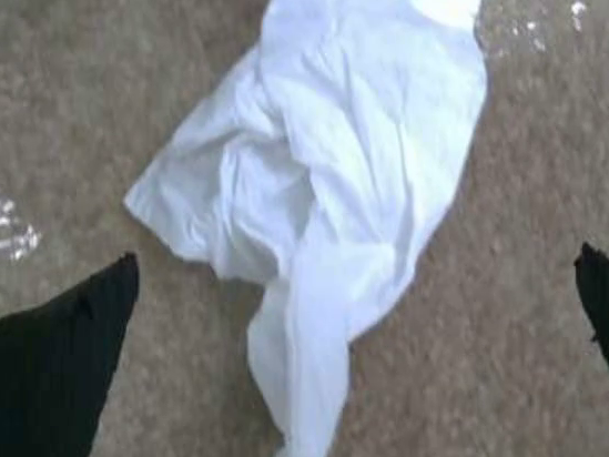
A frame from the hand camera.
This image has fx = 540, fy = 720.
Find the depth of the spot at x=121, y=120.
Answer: 17.2 centimeters
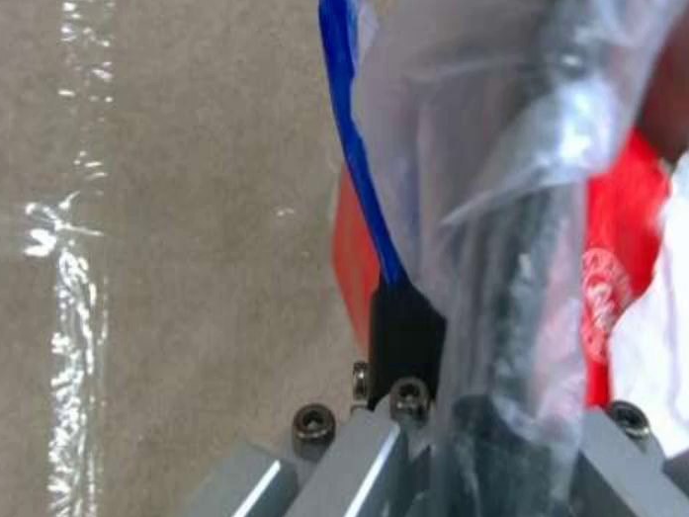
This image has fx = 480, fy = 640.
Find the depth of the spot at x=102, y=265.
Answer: 45.5 centimeters
